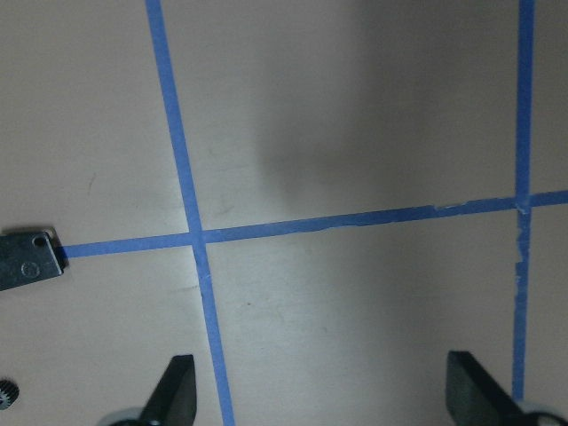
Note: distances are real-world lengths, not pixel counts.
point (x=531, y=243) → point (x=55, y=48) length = 36.5 centimeters.
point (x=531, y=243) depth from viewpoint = 30.6 centimeters.
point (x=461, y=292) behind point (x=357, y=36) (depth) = 4.5 centimeters.
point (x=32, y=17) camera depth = 27.2 centimeters.
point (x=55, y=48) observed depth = 27.7 centimeters.
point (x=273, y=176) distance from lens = 29.7 centimeters.
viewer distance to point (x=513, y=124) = 28.4 centimeters.
